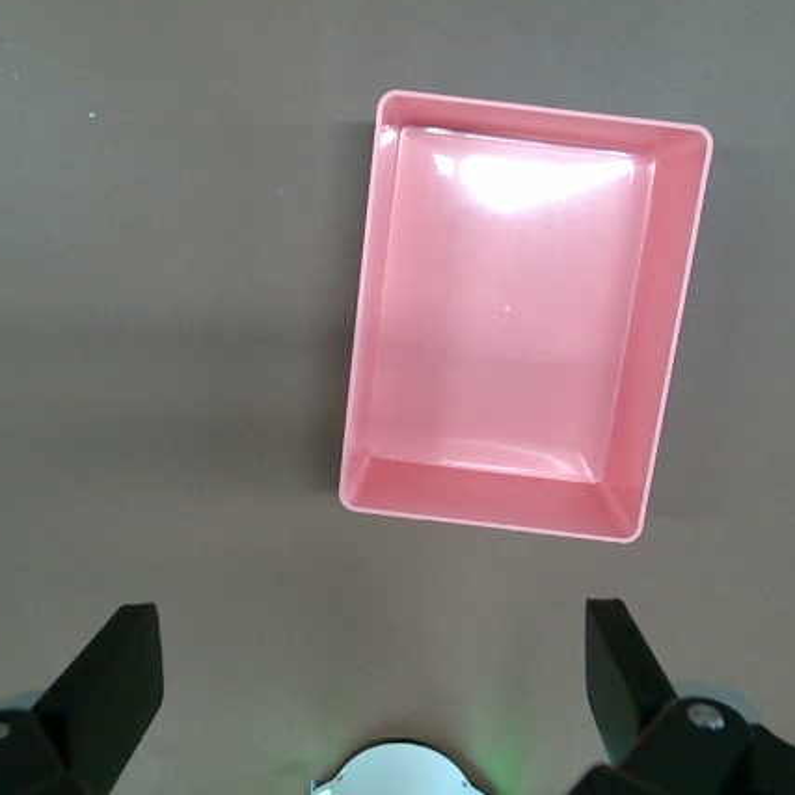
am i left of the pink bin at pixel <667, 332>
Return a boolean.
True
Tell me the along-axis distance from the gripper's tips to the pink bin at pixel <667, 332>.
Approximately 39.0 cm.
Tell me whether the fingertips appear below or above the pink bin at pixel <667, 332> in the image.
Below.
